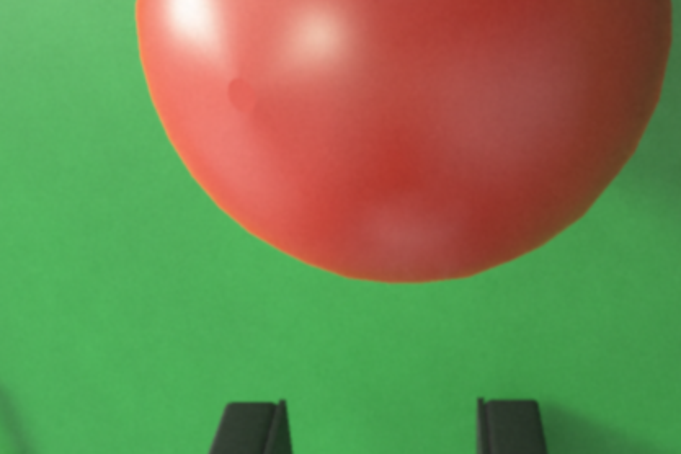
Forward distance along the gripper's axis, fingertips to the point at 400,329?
0.5 inches
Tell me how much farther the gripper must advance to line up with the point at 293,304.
1.0 inches
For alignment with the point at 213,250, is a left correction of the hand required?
Yes
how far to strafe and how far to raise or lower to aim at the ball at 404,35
0.3 inches right, 3.3 inches up
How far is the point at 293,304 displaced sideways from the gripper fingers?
0.8 inches left
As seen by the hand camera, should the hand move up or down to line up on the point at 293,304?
Up
